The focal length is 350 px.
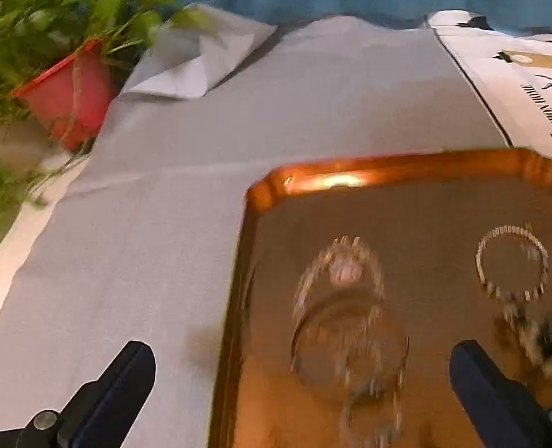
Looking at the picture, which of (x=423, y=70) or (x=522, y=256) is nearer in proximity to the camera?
(x=522, y=256)

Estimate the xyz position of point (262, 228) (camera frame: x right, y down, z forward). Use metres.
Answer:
(-0.010, 0.004, 0.256)

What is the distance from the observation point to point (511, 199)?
0.708ft

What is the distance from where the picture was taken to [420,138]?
287 millimetres

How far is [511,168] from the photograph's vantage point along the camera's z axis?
9.07 inches

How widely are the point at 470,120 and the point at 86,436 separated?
355mm

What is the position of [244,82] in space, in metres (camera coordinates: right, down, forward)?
(-0.046, -0.195, 0.460)

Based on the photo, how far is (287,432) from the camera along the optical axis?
15.5 cm

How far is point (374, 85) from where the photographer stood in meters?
0.371

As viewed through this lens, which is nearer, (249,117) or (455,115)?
(455,115)

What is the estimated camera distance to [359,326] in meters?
0.185

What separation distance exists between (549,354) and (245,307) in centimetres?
17.9

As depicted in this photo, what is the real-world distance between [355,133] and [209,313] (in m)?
0.205

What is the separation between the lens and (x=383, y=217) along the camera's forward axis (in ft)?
0.770

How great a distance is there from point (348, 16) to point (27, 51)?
0.504 meters

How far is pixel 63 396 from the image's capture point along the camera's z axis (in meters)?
0.197

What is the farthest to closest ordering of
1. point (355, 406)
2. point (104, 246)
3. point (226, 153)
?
1. point (226, 153)
2. point (104, 246)
3. point (355, 406)

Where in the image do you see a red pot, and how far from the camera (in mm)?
(67, 95), 381 mm

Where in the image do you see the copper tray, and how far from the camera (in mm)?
(396, 169), 256 mm
